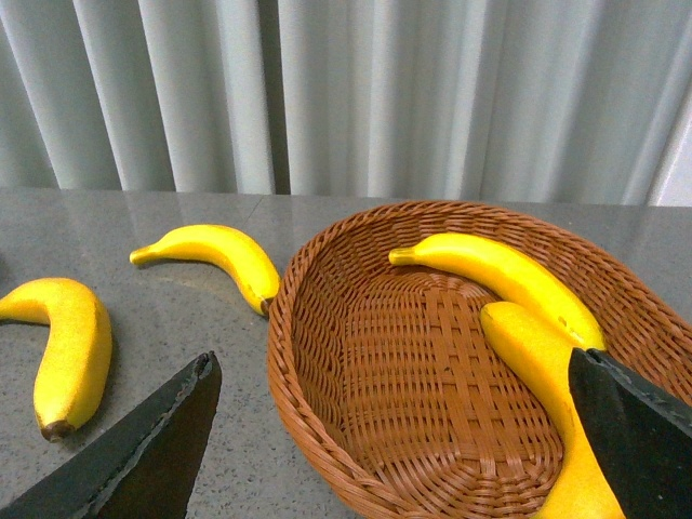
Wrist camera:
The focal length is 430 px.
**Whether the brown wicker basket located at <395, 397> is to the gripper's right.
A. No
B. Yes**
B.

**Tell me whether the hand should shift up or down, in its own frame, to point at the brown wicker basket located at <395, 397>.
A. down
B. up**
A.

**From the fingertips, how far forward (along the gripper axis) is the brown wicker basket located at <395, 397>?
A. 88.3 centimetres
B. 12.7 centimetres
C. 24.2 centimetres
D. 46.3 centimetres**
B.

